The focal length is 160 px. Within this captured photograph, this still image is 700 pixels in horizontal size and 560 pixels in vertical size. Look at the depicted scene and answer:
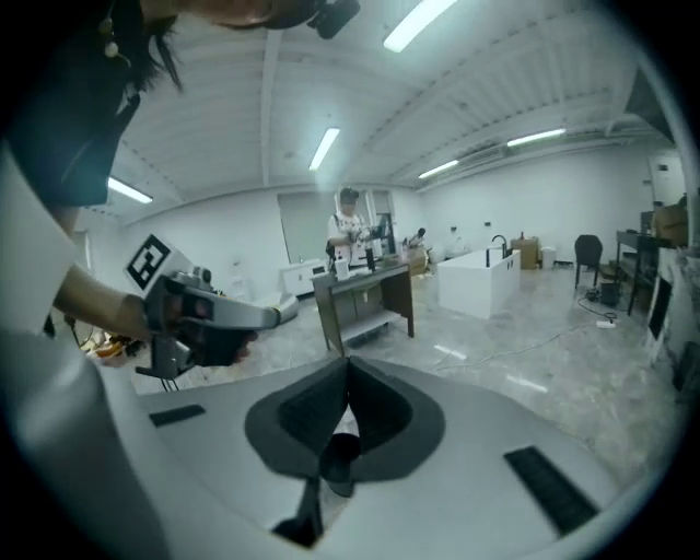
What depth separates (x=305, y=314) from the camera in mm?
2687

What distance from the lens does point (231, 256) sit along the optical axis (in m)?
3.142

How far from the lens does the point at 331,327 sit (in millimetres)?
1233

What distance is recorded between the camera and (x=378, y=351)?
140.8 centimetres

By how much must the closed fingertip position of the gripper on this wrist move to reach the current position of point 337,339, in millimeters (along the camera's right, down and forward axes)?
(-71, 405, 1068)

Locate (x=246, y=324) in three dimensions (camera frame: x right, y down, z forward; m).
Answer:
(-0.099, 0.046, 0.143)

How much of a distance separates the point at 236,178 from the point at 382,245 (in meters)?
4.002

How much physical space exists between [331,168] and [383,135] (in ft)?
4.959

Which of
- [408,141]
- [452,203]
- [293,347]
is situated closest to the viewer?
[293,347]

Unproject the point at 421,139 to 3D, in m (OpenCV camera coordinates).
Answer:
(1.398, -2.628, 2.425)

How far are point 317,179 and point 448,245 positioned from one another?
158.47 inches

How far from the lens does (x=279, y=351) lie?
166.6 centimetres

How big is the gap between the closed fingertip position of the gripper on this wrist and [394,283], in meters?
1.536

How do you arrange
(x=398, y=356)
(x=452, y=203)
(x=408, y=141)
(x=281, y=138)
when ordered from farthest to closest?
(x=452, y=203)
(x=408, y=141)
(x=281, y=138)
(x=398, y=356)

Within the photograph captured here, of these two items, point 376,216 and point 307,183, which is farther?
point 376,216

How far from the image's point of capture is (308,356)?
152.1 cm

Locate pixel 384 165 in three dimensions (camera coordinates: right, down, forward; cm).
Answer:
(86.7, -266.6, 342.7)

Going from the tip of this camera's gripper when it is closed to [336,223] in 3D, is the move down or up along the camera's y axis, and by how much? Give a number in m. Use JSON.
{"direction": "up", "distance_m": 0.631}

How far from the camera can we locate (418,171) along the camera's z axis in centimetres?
350.8

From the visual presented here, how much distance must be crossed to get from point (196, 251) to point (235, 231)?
0.995m

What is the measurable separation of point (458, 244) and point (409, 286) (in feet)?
12.487

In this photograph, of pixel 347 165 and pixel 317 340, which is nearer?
pixel 317 340

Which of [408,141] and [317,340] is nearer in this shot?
[317,340]

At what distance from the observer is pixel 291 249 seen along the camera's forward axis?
3.700 metres

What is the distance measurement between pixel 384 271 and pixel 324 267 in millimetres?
2415

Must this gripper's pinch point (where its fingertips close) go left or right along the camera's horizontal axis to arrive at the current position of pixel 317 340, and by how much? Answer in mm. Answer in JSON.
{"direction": "left", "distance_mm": 337}

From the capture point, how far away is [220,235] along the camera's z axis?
3.006 m
